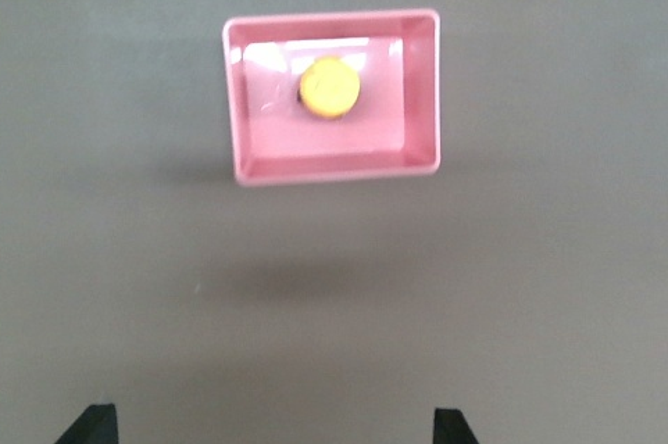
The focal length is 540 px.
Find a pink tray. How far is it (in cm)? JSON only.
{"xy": [388, 135], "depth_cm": 43.9}
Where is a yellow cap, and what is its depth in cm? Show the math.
Location: (329, 82)
Opposite edges: (309, 108), (351, 66)
Span in the image = sqrt((351 - 309)**2 + (108 - 66)**2) = 59 px
Actual span ~ 3.9 cm
Distance from the camera = focal length * actual span / span in the image = 540 * 3.9 / 59 = 35.7 cm
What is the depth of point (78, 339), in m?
0.457
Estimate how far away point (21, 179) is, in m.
0.423
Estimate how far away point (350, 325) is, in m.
0.474
